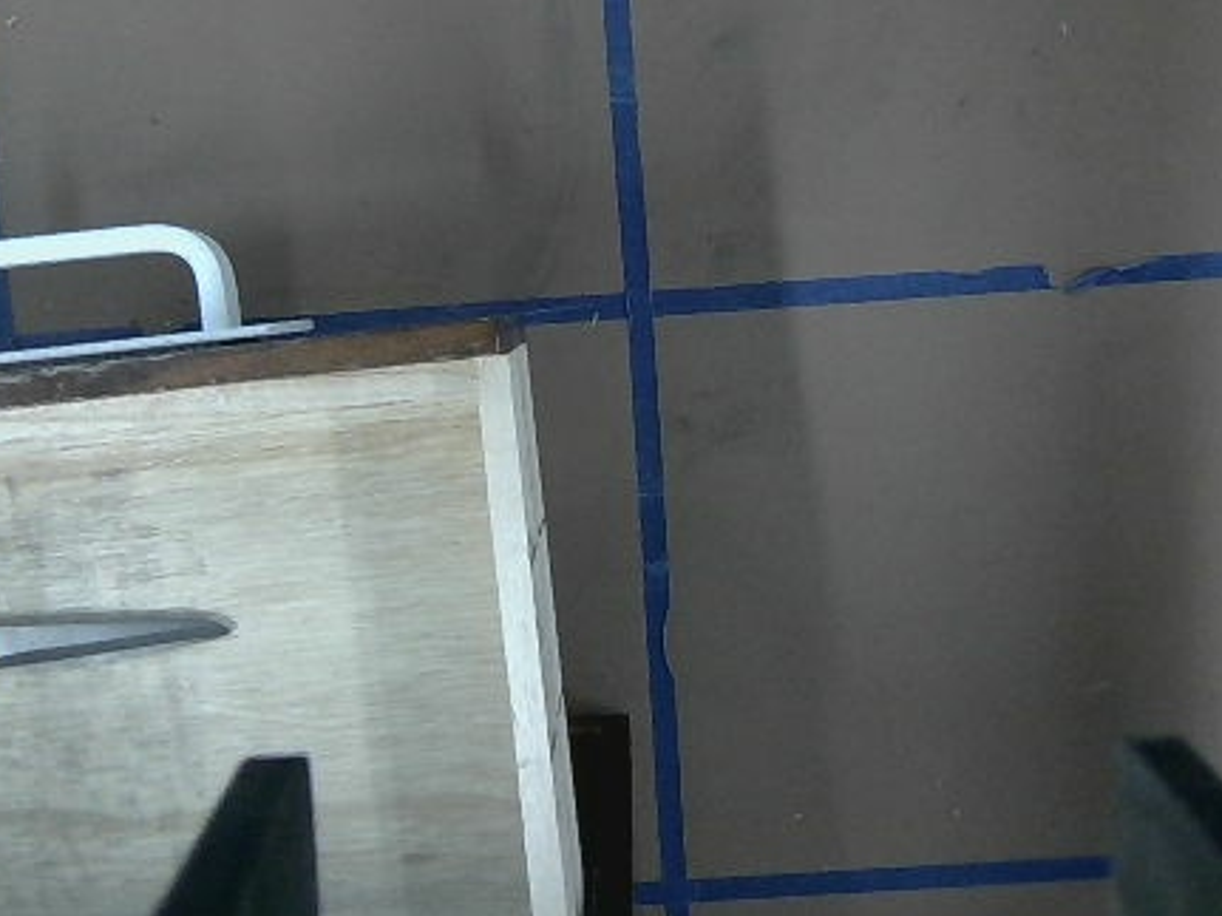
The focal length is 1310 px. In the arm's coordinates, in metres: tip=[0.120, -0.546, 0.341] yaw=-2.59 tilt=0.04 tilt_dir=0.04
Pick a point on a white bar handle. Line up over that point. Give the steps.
White bar handle: pixel (120, 242)
Where the gripper would land: (669, 375)
Gap right in the picture ≈ -0.159 m
Gap up in the picture ≈ 0.059 m
Picture right, in the arm's axes = (cos(yaw), sin(yaw)) = (cos(-2.59), sin(-2.59)) = (-0.852, -0.524)
Picture up, in the arm's axes = (-sin(yaw), cos(yaw)) = (0.524, -0.852)
Move = gap right × picture right + gap up × picture up = -0.159 × (-0.852, -0.524) + 0.059 × (0.524, -0.852) = (0.166, 0.033) m
Target = tip + move = (0.120, -0.546) + (0.166, 0.033) = (0.286, -0.513) m
Length of the move = √(0.166² + 0.033²) = 0.169 m
Lined up before moving (within 0.02 m)? 0.169 ≥ 0.02, so no
